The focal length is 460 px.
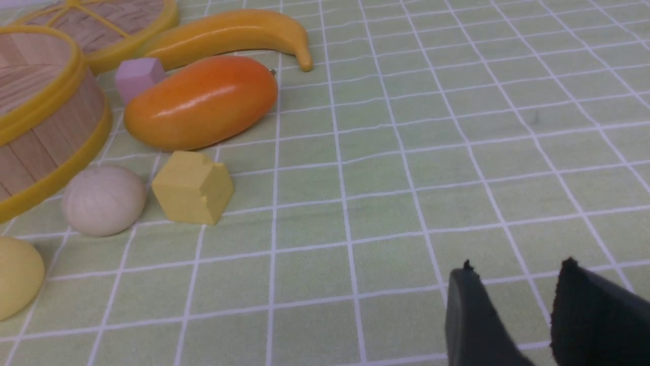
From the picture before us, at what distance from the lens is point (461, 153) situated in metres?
0.33

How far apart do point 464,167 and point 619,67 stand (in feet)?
0.60

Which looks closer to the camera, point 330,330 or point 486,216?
point 330,330

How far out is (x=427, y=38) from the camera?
0.45m

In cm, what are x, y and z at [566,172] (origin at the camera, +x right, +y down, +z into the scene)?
(15.2, -1.2, 30.3)

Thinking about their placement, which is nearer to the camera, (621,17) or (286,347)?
(286,347)

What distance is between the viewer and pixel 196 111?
339 mm

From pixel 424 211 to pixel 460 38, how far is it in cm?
23.2

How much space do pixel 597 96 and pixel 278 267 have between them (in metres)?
0.28

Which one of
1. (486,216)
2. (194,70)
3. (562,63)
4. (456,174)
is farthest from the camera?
(562,63)

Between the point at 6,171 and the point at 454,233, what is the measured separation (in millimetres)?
300

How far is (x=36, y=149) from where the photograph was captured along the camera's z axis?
325 mm

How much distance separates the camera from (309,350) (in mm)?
232

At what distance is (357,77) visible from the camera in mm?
417

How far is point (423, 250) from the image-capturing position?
10.61 inches

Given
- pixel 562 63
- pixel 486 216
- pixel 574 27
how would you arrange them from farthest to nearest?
1. pixel 574 27
2. pixel 562 63
3. pixel 486 216

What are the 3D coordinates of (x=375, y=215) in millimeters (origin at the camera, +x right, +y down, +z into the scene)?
(26, 16, 293)

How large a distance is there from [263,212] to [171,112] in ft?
0.34

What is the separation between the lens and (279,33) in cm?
44.8

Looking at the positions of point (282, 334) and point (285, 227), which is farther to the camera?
point (285, 227)

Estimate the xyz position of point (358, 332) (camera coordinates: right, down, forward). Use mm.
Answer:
(12, 72, 236)

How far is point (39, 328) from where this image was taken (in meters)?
0.26

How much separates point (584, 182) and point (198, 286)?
0.25 meters
